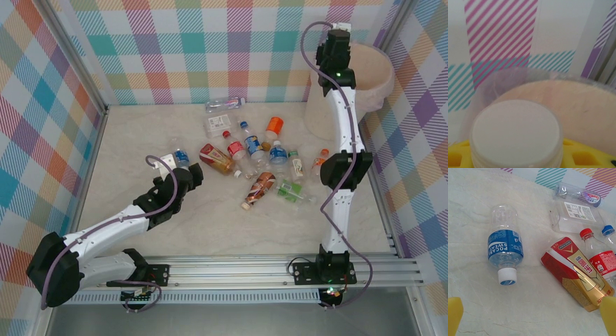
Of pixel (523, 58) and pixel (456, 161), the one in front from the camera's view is pixel (456, 161).
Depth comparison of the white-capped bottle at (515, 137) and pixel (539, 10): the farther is pixel (539, 10).
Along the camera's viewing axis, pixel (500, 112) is 69 mm out.
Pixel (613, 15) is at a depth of 258 mm.
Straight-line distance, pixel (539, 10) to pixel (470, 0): 84 mm.
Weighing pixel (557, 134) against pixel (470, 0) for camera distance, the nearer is pixel (557, 134).
